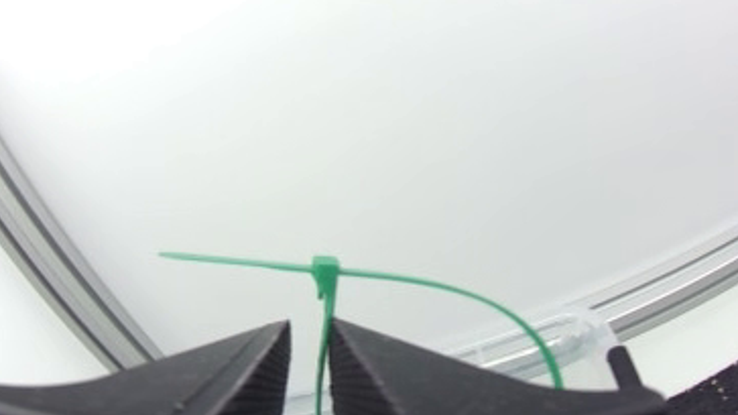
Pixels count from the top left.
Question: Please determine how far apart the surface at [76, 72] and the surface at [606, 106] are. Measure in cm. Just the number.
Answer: 39.2

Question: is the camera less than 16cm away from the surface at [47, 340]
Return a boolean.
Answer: false

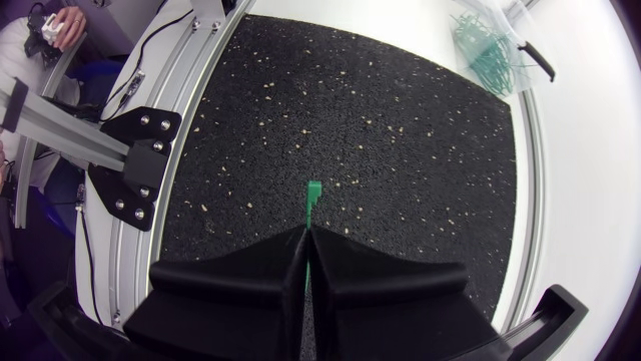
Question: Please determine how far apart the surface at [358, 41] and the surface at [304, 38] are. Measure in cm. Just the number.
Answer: 8.9

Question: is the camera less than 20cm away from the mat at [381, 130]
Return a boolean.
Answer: false

